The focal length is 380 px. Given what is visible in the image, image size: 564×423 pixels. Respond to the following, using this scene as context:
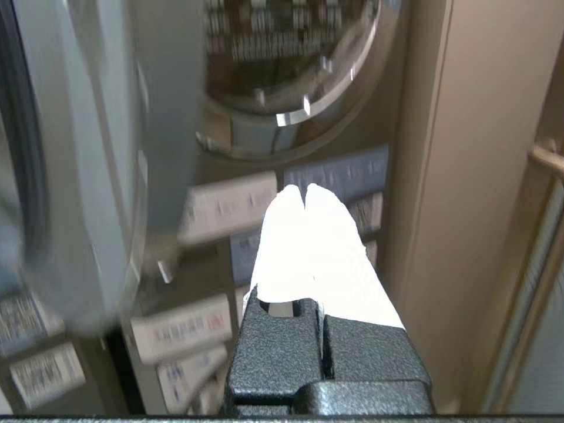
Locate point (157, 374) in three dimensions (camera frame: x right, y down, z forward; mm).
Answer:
(-255, 333, 770)

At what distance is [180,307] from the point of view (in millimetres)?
722

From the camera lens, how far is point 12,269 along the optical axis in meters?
0.56

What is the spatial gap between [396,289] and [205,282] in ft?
2.00

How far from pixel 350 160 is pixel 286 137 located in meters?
0.17

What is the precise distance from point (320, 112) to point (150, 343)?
54.8cm

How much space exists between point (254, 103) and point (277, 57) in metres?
0.08

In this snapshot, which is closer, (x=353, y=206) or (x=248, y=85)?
(x=248, y=85)

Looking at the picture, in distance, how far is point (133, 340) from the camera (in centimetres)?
73.0

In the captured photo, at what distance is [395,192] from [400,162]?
0.08m

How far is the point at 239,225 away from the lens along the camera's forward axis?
70.6cm

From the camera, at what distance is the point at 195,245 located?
679 millimetres

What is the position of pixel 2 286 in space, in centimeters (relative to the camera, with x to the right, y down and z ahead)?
(-42.2, 11.3, 56.0)

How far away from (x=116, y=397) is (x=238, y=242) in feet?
1.39

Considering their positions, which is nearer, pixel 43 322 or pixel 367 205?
pixel 43 322

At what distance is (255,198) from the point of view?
70.1cm

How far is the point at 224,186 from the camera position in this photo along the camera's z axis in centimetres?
65.9

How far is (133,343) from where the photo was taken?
0.73 m

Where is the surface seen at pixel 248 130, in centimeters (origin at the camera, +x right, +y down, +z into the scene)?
(-5.8, -13.6, 63.9)

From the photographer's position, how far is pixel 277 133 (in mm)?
671
